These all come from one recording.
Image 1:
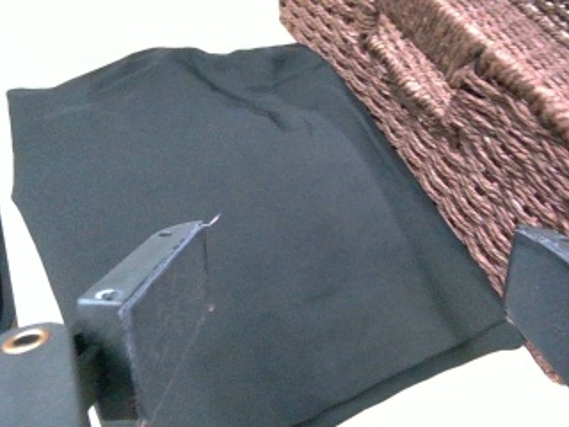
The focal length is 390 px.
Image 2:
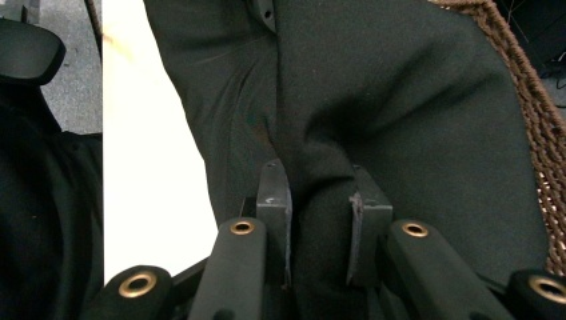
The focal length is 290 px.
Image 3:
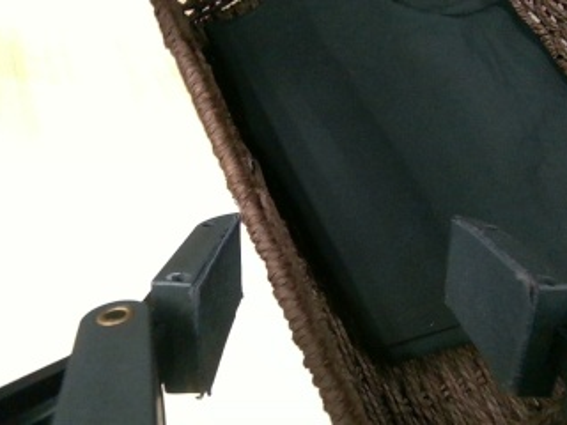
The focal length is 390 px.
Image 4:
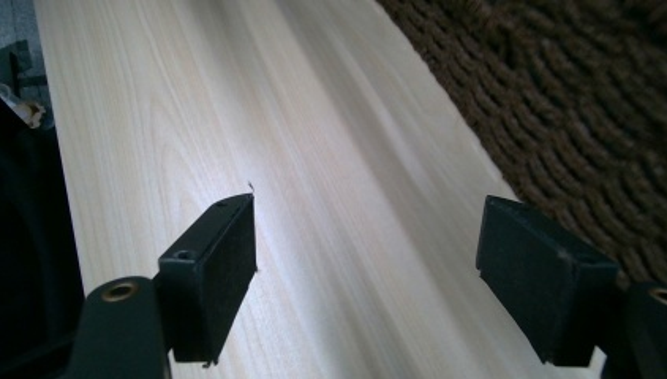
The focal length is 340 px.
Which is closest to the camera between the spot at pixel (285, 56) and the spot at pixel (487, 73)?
The spot at pixel (487, 73).
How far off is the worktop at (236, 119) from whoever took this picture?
228 mm.
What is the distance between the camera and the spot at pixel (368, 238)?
192 mm.
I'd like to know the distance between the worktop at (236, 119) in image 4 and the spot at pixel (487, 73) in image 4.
153 mm.
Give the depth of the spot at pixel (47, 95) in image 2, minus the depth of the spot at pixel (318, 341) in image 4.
869 mm.
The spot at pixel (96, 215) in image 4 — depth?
209 mm.
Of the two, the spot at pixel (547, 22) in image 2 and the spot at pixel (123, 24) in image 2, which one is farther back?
The spot at pixel (547, 22) in image 2.
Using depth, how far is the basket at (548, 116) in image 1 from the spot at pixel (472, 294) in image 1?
98 mm.
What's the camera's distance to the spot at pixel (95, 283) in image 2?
360 mm.
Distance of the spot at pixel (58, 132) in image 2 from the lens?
511 mm.
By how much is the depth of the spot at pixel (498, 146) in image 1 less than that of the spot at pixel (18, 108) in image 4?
842 mm.
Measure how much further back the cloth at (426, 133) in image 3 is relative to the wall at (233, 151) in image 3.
68 mm.
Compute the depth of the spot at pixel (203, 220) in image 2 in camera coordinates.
340 mm.
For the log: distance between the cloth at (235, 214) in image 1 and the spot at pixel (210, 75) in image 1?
130 mm.
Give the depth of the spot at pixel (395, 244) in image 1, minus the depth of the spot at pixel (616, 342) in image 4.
145 mm.
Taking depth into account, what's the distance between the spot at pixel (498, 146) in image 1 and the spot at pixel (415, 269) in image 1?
75 mm.
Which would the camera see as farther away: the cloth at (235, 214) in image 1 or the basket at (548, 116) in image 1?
The cloth.
